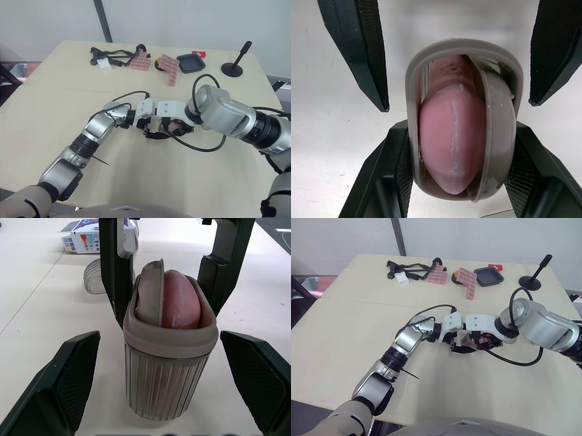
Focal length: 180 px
The soap case near x=166, y=377 is how far from the camera? A rough figure will do. Say it as you would aloud. eight centimetres
Between the printed soap pack near x=86, y=236 and the pink soap bar near x=180, y=302, what's closest to the camera? the pink soap bar
In the actual world, the spot at x=211, y=426 is how far from the spot at x=271, y=423? A rough figure will do. Say it as you would aloud. four centimetres
Determine whether the spot at x=271, y=423 or the spot at x=201, y=272 is closer to the camera. the spot at x=271, y=423
Can you measure the pink soap bar near x=180, y=302 to the spot at x=214, y=253? A rough figure will do. Say it as you would aloud. four centimetres
